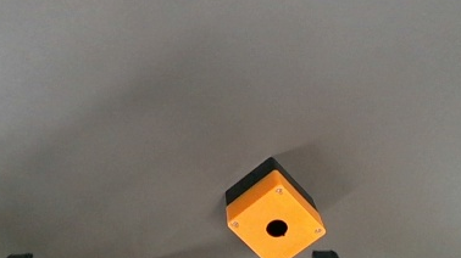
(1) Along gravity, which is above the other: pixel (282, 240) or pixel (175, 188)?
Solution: pixel (282, 240)
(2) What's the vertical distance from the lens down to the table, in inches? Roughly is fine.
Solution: 19
